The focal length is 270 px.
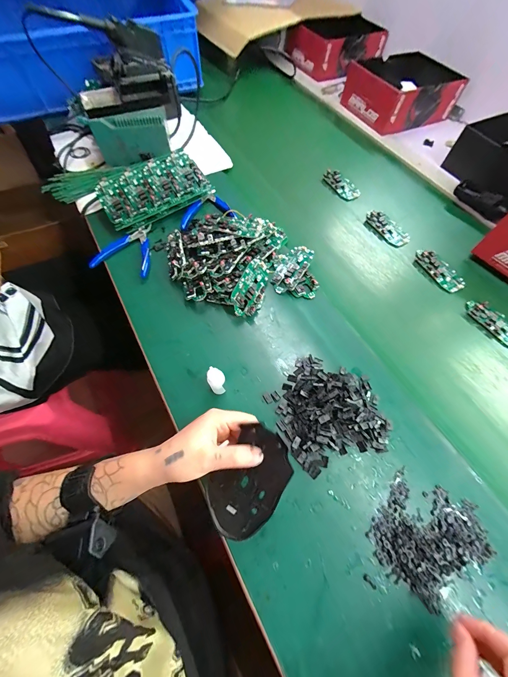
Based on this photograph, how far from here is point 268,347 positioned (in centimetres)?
41.1

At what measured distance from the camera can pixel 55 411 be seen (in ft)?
2.200

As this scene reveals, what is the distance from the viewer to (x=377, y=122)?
692 millimetres

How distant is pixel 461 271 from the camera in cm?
50.3

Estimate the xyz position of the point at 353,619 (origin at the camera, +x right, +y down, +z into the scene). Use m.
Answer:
(0.100, 0.282, 0.275)

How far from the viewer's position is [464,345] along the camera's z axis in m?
0.427

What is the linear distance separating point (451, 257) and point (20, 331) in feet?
2.831

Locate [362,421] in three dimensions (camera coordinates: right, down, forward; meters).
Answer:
(0.140, 0.106, 0.351)

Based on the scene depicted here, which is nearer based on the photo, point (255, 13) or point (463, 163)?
point (463, 163)

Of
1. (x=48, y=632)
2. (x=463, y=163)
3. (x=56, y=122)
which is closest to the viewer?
(x=48, y=632)

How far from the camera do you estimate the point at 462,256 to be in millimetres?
523

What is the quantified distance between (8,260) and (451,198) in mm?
1231

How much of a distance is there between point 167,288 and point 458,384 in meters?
0.470

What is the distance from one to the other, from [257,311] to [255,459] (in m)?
0.238

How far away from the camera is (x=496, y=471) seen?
34.6 cm

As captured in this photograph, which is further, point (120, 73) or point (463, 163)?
point (463, 163)

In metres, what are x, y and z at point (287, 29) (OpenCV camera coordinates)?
(0.103, -0.938, 0.831)

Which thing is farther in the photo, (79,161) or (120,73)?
(79,161)

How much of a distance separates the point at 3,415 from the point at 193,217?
0.609 meters

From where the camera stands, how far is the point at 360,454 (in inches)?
13.57

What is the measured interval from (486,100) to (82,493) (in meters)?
1.650

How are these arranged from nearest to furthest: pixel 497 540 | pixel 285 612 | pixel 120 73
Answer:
pixel 285 612 < pixel 497 540 < pixel 120 73

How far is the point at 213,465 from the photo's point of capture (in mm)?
272
